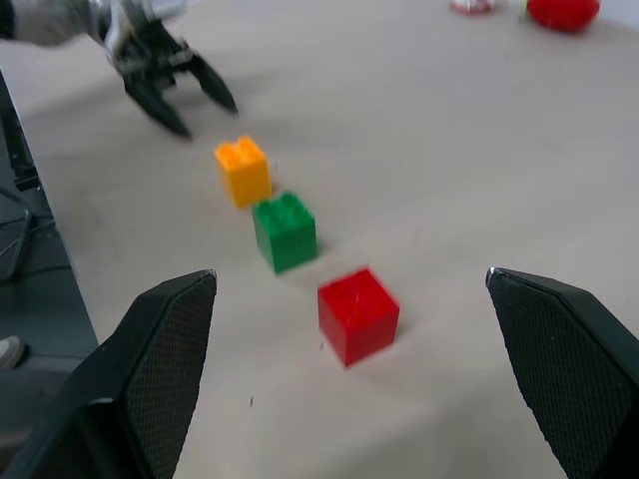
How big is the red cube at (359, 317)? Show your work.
Real size ≈ 4.4 cm
Opposite edges: (338, 279), (378, 351)
Size in pixels = √((378 - 338)² + (351 - 279)²) = 82 px
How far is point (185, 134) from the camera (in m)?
0.36
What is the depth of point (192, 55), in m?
0.38
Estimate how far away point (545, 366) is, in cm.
7.7
